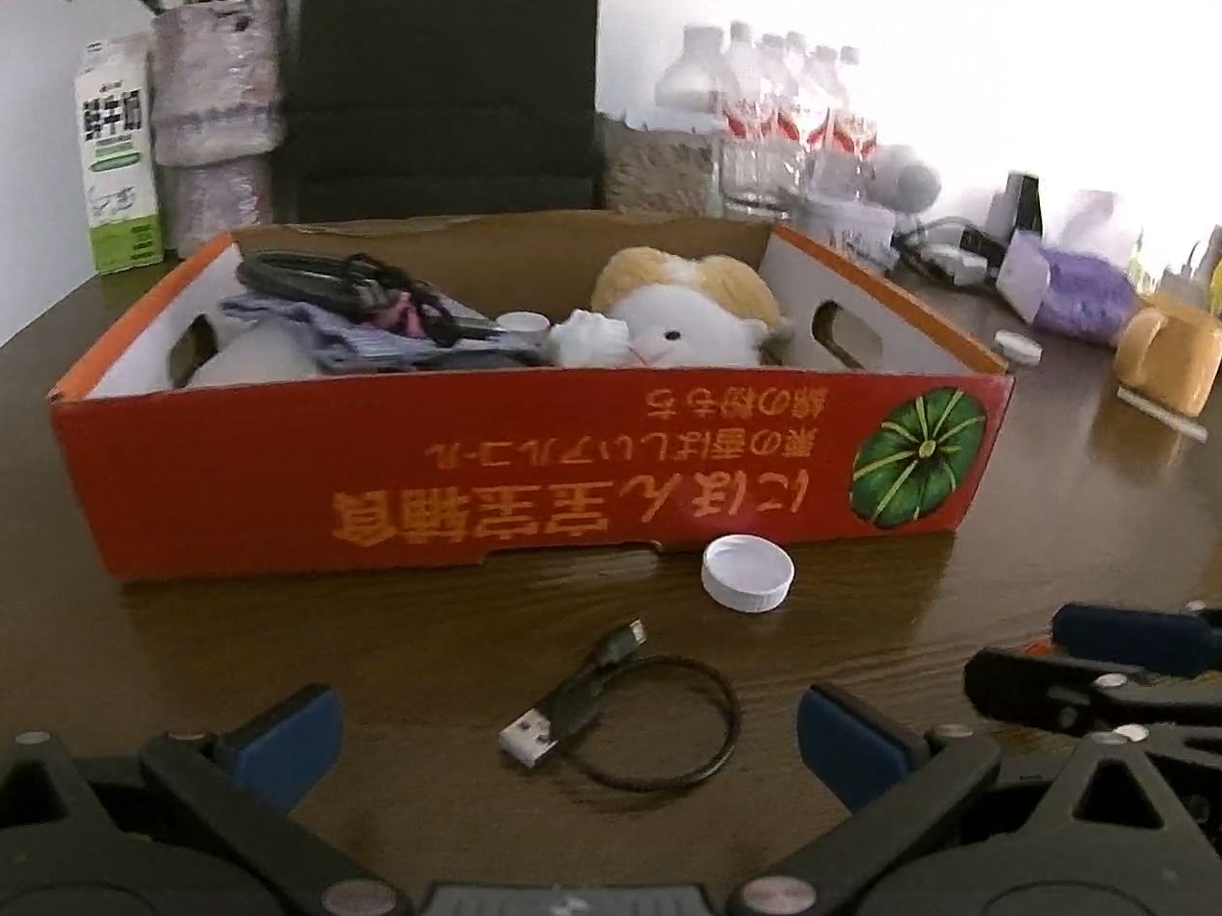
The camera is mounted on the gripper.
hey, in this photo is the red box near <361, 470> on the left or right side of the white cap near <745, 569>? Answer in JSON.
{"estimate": "left"}
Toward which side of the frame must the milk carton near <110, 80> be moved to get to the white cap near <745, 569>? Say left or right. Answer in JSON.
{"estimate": "right"}
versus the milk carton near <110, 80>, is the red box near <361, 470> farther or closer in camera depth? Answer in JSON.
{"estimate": "closer"}
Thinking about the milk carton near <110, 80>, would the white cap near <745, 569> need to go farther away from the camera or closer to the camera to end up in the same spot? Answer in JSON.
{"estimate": "farther"}
